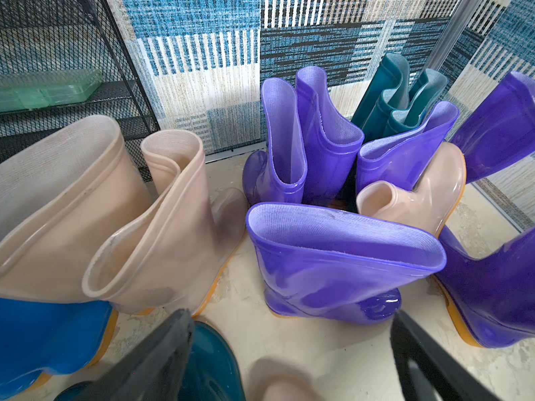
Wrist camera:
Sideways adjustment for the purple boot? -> 3.3 cm to the right
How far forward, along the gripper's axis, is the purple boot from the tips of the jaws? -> about 7.5 cm
